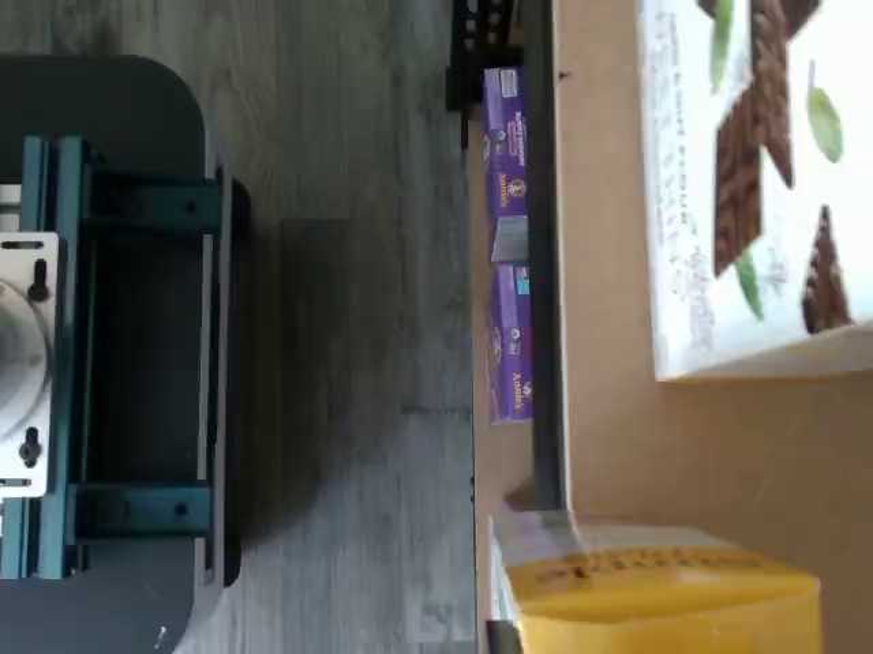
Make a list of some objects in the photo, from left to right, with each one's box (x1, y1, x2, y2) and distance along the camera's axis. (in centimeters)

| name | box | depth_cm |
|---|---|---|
| purple box | [483, 68, 528, 263] | 74.7 |
| purple box | [488, 264, 533, 424] | 72.6 |
| white food box | [638, 0, 873, 380] | 17.2 |

